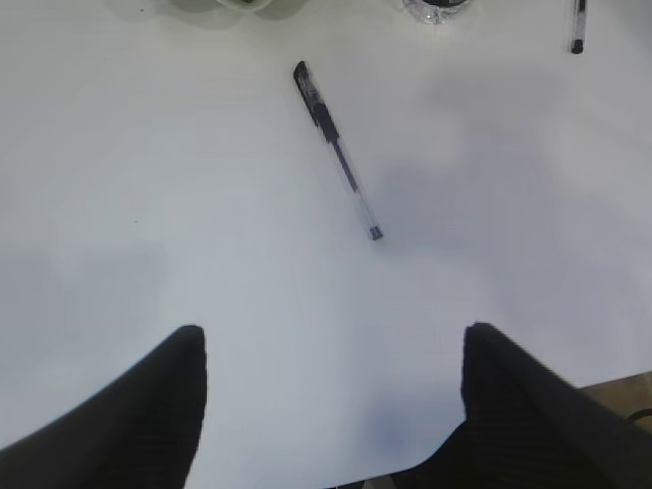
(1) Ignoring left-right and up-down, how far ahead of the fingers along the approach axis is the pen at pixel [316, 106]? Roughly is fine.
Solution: roughly 0.29 m
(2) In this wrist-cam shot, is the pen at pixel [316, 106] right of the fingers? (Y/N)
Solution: N
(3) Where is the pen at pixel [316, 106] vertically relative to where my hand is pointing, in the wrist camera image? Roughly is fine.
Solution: 0.02 m up
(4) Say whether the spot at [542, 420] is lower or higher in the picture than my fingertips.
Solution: lower
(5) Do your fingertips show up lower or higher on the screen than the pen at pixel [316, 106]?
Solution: lower
